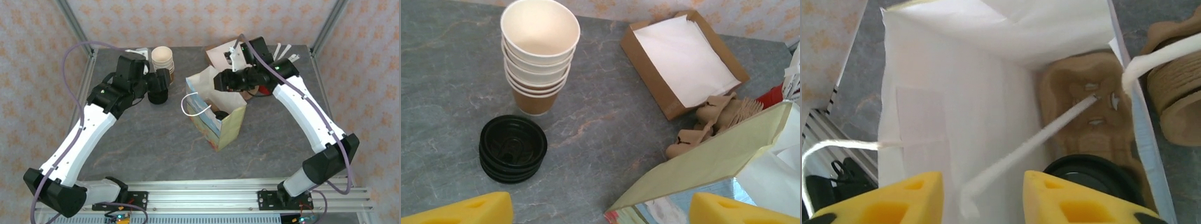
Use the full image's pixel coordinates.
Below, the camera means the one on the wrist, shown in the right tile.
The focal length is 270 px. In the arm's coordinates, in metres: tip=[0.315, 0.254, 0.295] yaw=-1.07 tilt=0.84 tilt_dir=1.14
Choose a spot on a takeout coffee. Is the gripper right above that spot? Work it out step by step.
Takeout coffee: at (1092, 170)
Spot straight below the gripper: (1092, 153)
Error right in the picture ~ 0.001 m
Error up in the picture ~ -0.012 m
Picture right, in the arm's axes = (cos(yaw), sin(yaw)) = (cos(-1.07), sin(-1.07)) = (0.480, -0.877)
Picture up, in the arm's axes = (-sin(yaw), cos(yaw)) = (0.877, 0.480)
Move = error right * picture right + error up * picture up = 0.001 * (0.480, -0.877) + (-0.012) * (0.877, 0.480) = (-0.010, -0.007) m
New position = tip + move = (0.315, 0.254) + (-0.010, -0.007) = (0.305, 0.247) m
Distance to move = sqrt((-0.010)**2 + (-0.007)**2) = 0.012 m
Lined up (within 0.02 m)? 0.012 < 0.02, so yes
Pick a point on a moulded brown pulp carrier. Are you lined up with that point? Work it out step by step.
Moulded brown pulp carrier: at (1081, 93)
Spot straight below the gripper: (1092, 153)
Error right in the picture ~ -0.031 m
Error up in the picture ~ 0.065 m
Picture right, in the arm's axes = (cos(yaw), sin(yaw)) = (cos(-1.07), sin(-1.07)) = (0.480, -0.877)
Picture up, in the arm's axes = (-sin(yaw), cos(yaw)) = (0.877, 0.480)
Move = error right * picture right + error up * picture up = -0.031 * (0.480, -0.877) + 0.065 * (0.877, 0.480) = (0.042, 0.058) m
New position = tip + move = (0.315, 0.254) + (0.042, 0.058) = (0.357, 0.312) m
Distance to move = sqrt(0.042**2 + 0.058**2) = 0.072 m
Lined up (within 0.02 m)? 0.072 >= 0.02, so no
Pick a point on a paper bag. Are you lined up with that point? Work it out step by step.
Paper bag: at (966, 91)
Spot straight below the gripper: (1092, 153)
Error right in the picture ~ -0.079 m
Error up in the picture ~ 0.051 m
Picture right, in the arm's axes = (cos(yaw), sin(yaw)) = (cos(-1.07), sin(-1.07)) = (0.480, -0.877)
Picture up, in the arm's axes = (-sin(yaw), cos(yaw)) = (0.877, 0.480)
Move = error right * picture right + error up * picture up = -0.079 * (0.480, -0.877) + 0.051 * (0.877, 0.480) = (0.007, 0.094) m
New position = tip + move = (0.315, 0.254) + (0.007, 0.094) = (0.322, 0.348) m
Distance to move = sqrt(0.007**2 + 0.094**2) = 0.094 m
Lined up (within 0.02 m)? 0.094 >= 0.02, so no
